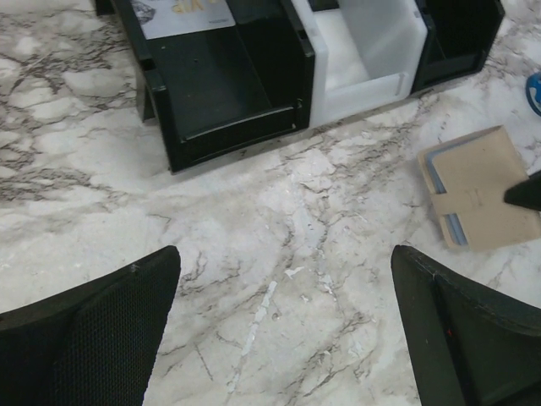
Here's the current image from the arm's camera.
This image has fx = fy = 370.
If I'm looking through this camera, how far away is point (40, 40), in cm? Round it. 28 cm.
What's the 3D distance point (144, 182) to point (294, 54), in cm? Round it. 15 cm.
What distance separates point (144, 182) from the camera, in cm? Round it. 29 cm.
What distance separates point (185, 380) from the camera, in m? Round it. 0.27 m.
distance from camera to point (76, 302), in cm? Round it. 9 cm.
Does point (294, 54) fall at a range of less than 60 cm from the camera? Yes.
